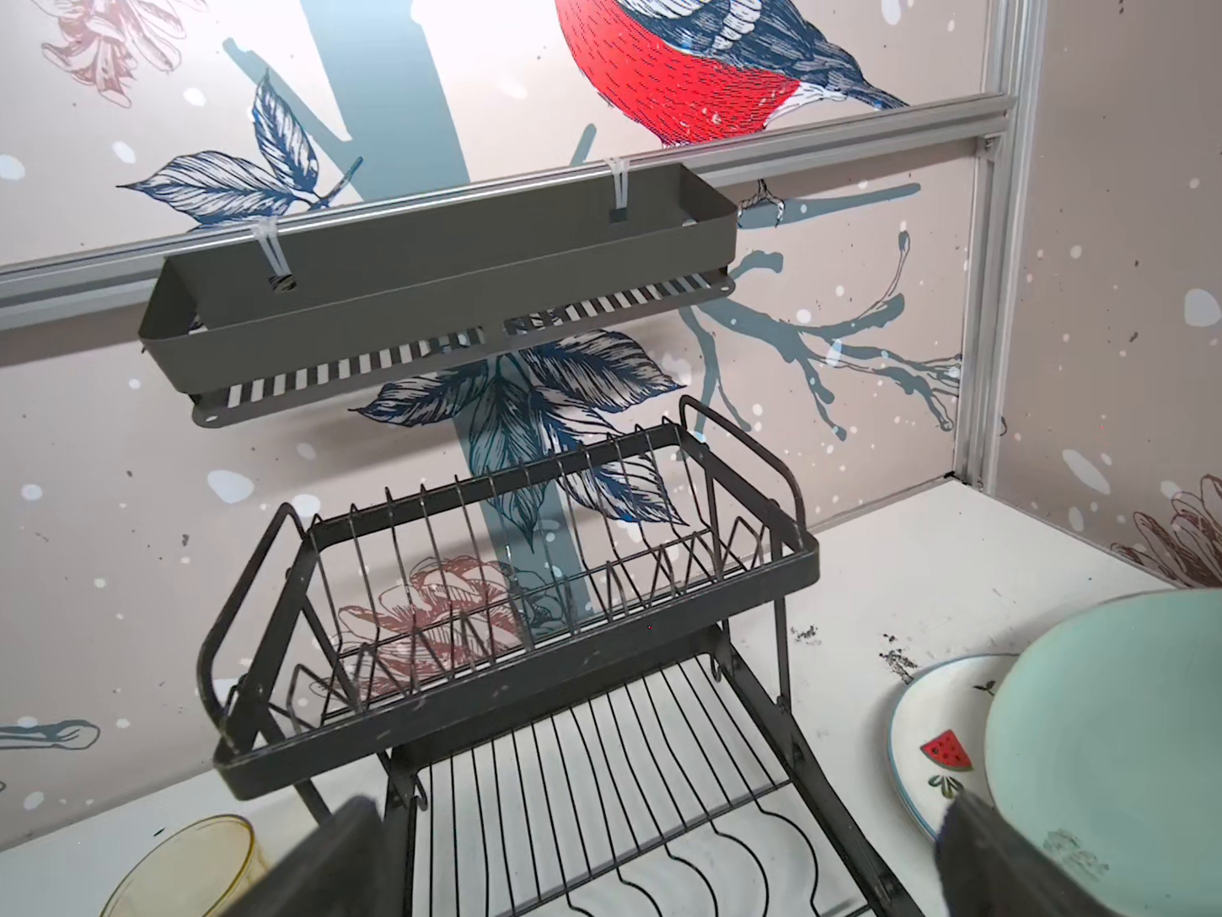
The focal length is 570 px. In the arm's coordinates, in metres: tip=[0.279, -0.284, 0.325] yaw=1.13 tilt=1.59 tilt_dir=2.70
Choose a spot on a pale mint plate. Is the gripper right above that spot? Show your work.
Pale mint plate: pixel (1146, 769)
Spot straight below the gripper: below the image
Gap right in the image ≈ 0.256 m
Gap up in the image ≈ 0.164 m
Image right, in the arm's axes = (cos(yaw), sin(yaw)) = (cos(1.13), sin(1.13)) = (0.427, 0.904)
Image up, in the arm's axes = (-sin(yaw), cos(yaw)) = (-0.904, 0.427)
Move = gap right × image right + gap up × image up = 0.256 × (0.427, 0.904) + 0.164 × (-0.904, 0.427) = (-0.039, 0.301) m
Target = tip + move = (0.279, -0.284) + (-0.039, 0.301) = (0.240, 0.017) m
Length of the move = √((-0.039)² + 0.301²) = 0.304 m
Lined up (within 0.02 m)? 0.304 ≥ 0.02, so no
